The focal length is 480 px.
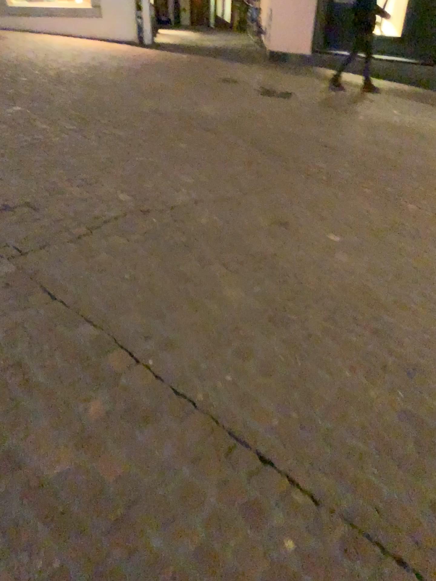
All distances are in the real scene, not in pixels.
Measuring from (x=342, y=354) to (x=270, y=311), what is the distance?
390mm

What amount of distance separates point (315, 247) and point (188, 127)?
265cm

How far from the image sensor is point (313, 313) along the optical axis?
228cm

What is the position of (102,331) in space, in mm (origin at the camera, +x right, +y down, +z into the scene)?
(-459, 188, 1933)

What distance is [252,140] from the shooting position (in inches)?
192

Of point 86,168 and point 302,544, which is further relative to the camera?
point 86,168

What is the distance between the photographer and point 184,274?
241 centimetres

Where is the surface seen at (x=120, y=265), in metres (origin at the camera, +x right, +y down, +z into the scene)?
(-0.48, -0.09, 2.39)

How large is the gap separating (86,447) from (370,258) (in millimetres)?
2028

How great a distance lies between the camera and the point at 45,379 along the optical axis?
1.69 meters

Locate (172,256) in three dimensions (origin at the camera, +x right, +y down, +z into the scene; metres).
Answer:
(-0.24, -0.15, 2.56)

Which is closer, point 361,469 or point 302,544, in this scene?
point 302,544

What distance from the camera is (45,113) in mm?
4617

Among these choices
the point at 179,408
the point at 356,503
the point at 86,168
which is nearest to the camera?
the point at 356,503

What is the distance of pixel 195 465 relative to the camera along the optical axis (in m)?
1.46

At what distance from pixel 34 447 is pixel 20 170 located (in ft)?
8.02

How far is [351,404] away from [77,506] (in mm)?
1014

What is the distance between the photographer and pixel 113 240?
2.62 metres

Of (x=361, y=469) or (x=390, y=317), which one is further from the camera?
(x=390, y=317)

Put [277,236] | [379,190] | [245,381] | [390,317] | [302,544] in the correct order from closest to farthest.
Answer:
[302,544] → [245,381] → [390,317] → [277,236] → [379,190]

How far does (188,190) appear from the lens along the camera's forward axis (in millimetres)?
3434

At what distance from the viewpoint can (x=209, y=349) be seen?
1.94 m

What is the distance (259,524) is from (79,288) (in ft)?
4.24
